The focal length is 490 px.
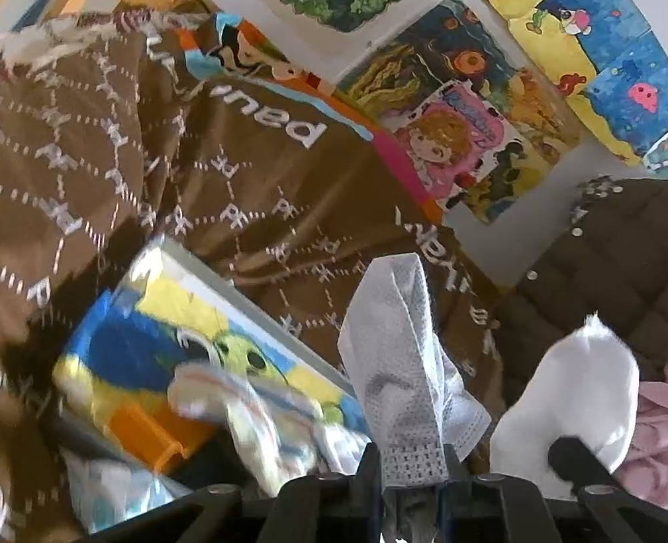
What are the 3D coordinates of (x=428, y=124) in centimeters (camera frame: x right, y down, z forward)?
(22.0, -36.2, 116.0)

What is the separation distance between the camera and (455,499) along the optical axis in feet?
0.306

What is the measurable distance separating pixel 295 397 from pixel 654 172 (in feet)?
4.156

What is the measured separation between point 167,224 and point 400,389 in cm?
45.8

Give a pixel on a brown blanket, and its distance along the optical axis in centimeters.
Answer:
[72, 197], 34.7 centimeters

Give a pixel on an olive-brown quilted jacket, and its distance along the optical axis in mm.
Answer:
(635,271), 859 mm

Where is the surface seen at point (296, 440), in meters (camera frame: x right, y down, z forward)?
(-0.030, 0.124, 0.353)

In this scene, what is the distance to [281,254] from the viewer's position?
615 millimetres

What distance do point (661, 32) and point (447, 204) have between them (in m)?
0.819

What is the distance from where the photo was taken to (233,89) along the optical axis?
74.2 centimetres

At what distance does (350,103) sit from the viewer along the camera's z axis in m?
1.116

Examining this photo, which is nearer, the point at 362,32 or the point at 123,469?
the point at 123,469

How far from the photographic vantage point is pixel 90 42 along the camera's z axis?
0.527 meters

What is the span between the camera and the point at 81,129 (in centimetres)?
41.0

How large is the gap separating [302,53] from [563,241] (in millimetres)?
739

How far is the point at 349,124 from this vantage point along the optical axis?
32.06 inches

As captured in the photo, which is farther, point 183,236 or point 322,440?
point 183,236

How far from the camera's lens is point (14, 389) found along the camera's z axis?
0.235 metres

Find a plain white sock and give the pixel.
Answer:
(569,397)

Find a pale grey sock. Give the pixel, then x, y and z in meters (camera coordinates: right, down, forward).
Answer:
(404,373), at (0.019, 0.027, 0.130)
